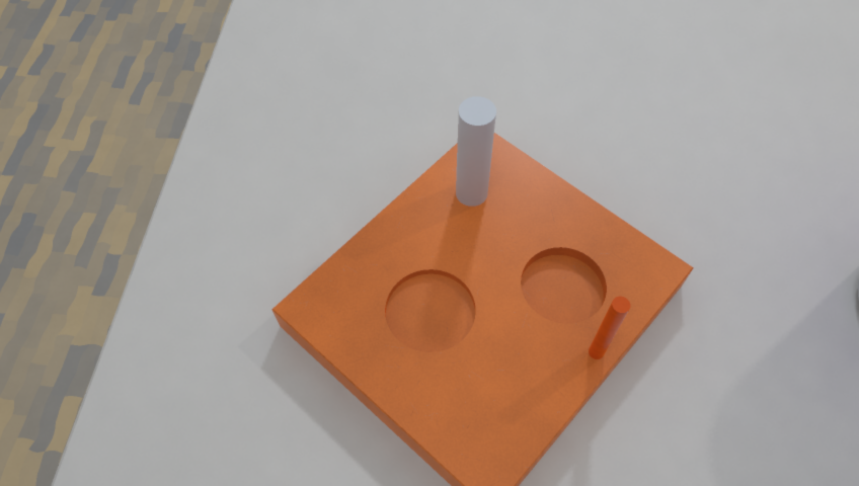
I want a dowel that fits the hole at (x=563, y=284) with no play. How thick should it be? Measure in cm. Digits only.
3

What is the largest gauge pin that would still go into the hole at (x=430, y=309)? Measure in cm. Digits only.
4

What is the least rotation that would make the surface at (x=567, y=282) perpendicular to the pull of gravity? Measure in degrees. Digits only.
0

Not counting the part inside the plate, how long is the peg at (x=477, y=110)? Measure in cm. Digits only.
5

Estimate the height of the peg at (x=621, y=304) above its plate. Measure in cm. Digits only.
4

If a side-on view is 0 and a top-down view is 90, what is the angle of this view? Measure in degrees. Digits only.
60

